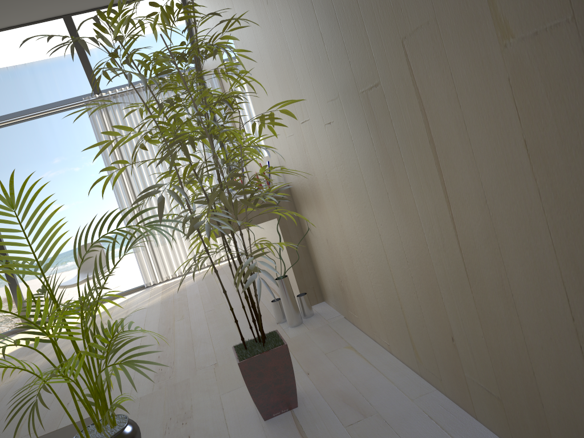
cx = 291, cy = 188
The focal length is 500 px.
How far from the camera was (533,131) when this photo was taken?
37.9 inches

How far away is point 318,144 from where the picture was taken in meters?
2.29

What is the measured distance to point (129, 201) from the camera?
528 centimetres

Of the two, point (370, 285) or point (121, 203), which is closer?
point (370, 285)

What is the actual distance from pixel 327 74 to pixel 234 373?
1.53m

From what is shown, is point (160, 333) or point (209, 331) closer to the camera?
point (209, 331)

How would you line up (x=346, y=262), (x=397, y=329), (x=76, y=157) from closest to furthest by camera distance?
1. (x=397, y=329)
2. (x=346, y=262)
3. (x=76, y=157)

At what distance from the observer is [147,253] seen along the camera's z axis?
5.32m

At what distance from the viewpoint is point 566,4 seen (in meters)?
0.81

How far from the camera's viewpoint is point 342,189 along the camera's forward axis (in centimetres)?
216

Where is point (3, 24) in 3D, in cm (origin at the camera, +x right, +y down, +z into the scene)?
(-253, -144, 443)

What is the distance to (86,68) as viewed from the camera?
507cm

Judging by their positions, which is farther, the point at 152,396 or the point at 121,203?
the point at 121,203

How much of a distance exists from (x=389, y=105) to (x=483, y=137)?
1.42 ft

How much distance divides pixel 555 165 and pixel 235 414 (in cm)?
167

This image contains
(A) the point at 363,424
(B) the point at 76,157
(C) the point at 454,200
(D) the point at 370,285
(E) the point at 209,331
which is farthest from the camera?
(B) the point at 76,157

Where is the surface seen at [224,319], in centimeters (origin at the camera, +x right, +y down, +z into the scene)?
(-46, 89, 346)

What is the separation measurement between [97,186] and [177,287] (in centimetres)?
1106

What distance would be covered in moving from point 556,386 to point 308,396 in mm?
1127

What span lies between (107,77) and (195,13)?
2.88 m

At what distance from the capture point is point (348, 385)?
2.04 metres

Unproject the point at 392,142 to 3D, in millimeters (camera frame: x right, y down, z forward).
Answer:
(310, -144, 1562)

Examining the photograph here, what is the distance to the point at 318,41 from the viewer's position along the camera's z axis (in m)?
1.90
